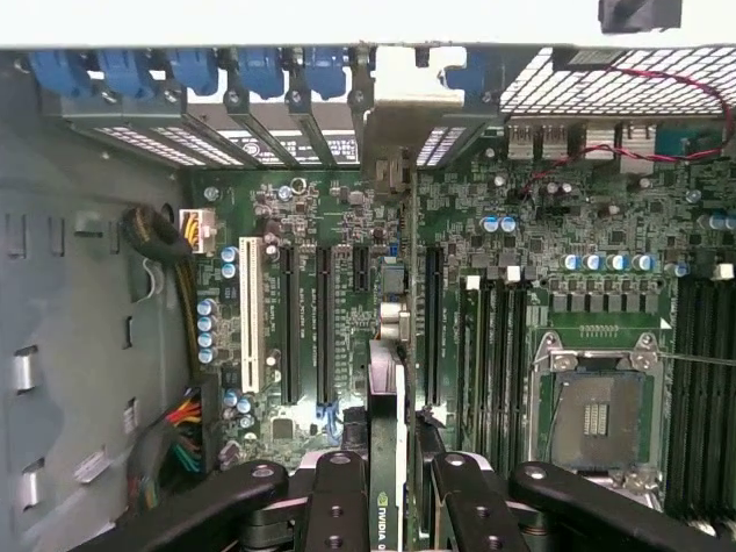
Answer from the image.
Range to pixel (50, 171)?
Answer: Approx. 15.5 cm
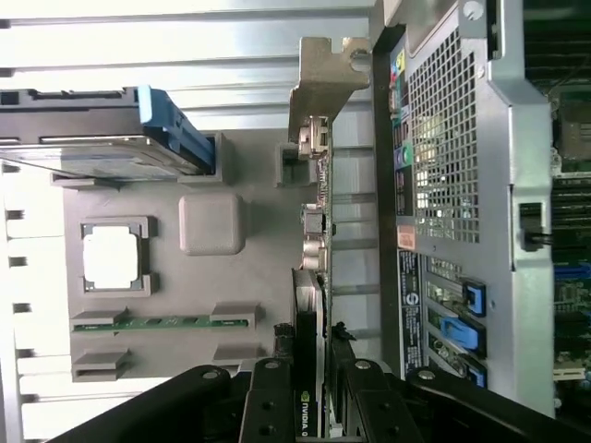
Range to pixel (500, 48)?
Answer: Approx. 16.1 cm
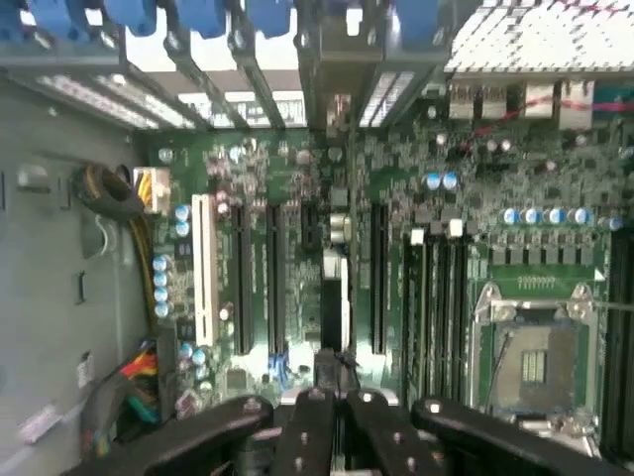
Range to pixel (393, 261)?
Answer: Approx. 23.3 cm
